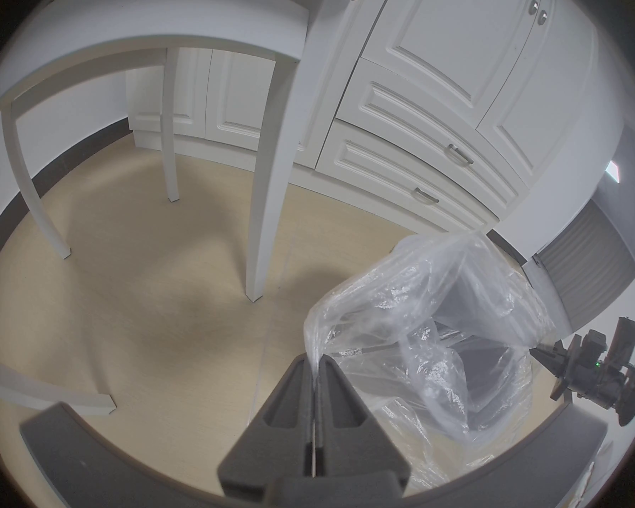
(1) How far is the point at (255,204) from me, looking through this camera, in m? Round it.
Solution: Around 0.18m
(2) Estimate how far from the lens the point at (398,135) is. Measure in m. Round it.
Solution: Around 0.46m
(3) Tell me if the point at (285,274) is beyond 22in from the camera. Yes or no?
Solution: No
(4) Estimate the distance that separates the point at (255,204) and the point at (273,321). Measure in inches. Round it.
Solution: Around 9in
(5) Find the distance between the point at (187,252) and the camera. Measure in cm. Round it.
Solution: Around 34cm
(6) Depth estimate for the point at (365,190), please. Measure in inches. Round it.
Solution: Around 25in
